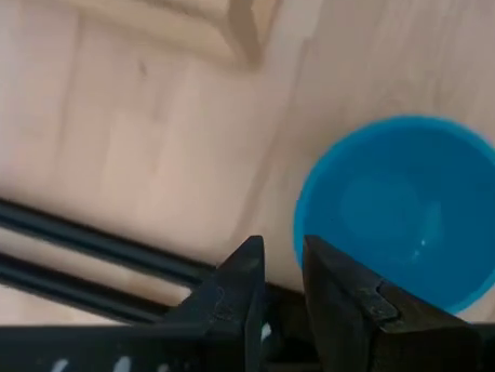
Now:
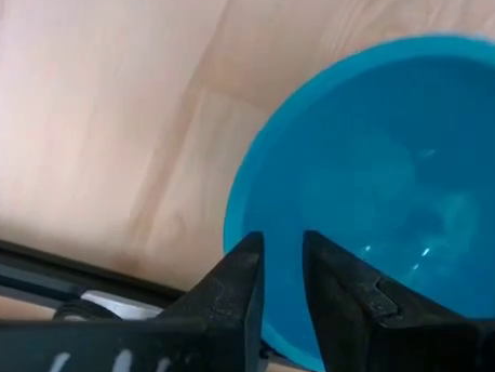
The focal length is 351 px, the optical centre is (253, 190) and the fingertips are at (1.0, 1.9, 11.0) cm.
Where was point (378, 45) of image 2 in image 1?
[383, 120]
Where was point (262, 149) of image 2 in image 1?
[314, 181]
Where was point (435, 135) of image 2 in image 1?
[422, 172]
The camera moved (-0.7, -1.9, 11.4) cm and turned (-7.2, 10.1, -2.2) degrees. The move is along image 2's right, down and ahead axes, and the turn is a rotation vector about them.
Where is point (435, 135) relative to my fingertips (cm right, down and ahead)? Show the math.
Match in image 1: (422, 172)
Lens distortion: small
Corrected for the turn = (422, 172) rotated by (7.2, -10.1, 2.2) degrees = (354, 135)
Disparity in x = 354 - 435 = -81 px
Pixels from centre = 354 - 253 = 101 px
Depth = (focal length × move right - pixels from centre × move ahead) / disparity = (351 × (-0.7) - 101 × 11.4) / (-81) = (-245.7 - 1151.4) / (-81) = -1397.1 / (-81) = 17.2 cm
Right of the camera = (x - centre x) × depth / focal length = (435 - 253) × 17.2 / 351 = 8.9 cm
Down from the camera = (y - centre y) × depth / focal length = (135 - 190) × 17.2 / 351 = -2.7 cm
Offset = (right, down, depth) - fingertips = (8.9, -2.7, 17.2) - (1.0, 1.9, 11.0) = (7.9, -4.6, 6.2) cm
Would closing now pinch that exact spot? no
